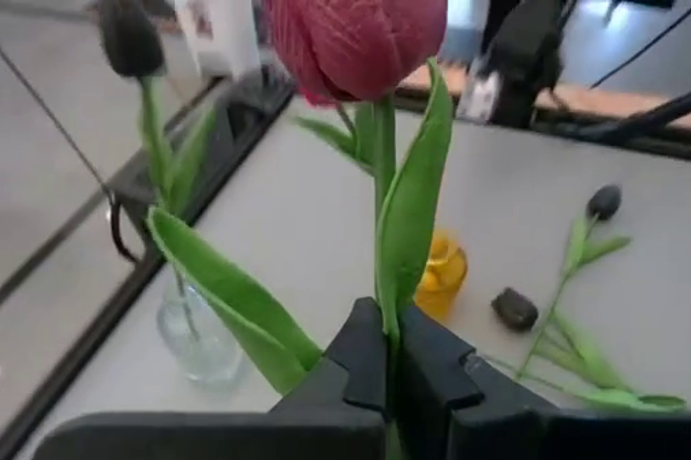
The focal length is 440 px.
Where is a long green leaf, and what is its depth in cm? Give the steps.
Position in the image: (281, 352)
Edge pixels: (212, 307), (247, 276)
Size in pixels = sqrt((247 - 212)**2 + (307 - 276)**2) = 47 px
Actual size ~ 1.1 cm
Depth = focal length * actual size / size in pixels = 440 * 1.1 / 47 = 10.3 cm
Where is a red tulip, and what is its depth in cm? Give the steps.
Position in the image: (353, 42)
Edge pixels: (276, 50), (437, 50)
Size in pixels = 437 - 276 = 161 px
Actual size ~ 3.6 cm
Depth = focal length * actual size / size in pixels = 440 * 3.6 / 161 = 9.8 cm
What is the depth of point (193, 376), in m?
0.41
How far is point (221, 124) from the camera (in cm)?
72.3
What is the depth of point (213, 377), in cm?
41.5
